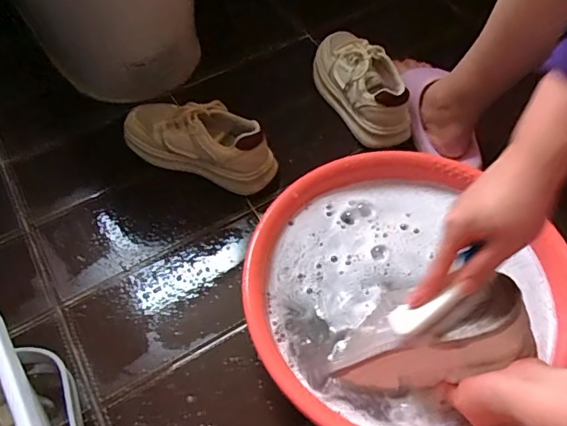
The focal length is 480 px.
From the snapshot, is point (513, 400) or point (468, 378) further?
point (468, 378)

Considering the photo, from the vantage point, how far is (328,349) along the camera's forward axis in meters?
0.52

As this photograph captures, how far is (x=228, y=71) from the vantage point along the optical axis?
3.001 ft

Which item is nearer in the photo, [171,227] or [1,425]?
[1,425]

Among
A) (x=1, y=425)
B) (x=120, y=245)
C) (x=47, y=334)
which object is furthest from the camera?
(x=120, y=245)

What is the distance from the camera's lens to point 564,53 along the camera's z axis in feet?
1.16

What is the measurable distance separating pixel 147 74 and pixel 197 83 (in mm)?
89

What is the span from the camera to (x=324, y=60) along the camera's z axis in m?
0.86

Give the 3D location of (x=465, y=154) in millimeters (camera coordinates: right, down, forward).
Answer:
(283, -90, 760)

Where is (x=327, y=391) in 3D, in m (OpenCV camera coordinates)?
(0.045, 0.184, 0.498)

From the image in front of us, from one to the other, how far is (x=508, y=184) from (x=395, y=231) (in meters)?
0.23

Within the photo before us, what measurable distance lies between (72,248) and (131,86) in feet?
1.06

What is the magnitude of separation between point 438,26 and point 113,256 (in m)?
0.80

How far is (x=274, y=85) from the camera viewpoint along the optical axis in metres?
0.92

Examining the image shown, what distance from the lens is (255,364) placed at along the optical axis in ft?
1.96

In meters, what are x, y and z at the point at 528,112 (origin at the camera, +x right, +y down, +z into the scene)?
(0.186, -0.076, 0.374)

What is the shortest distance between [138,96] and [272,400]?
59.1cm

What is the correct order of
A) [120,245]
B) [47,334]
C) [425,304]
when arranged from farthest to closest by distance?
[120,245], [47,334], [425,304]

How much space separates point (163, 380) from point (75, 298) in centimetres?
17.5

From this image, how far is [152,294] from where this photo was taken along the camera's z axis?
653 mm

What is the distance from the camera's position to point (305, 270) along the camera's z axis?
1.886 ft

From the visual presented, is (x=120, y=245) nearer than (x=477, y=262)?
No

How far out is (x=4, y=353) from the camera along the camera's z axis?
414 millimetres
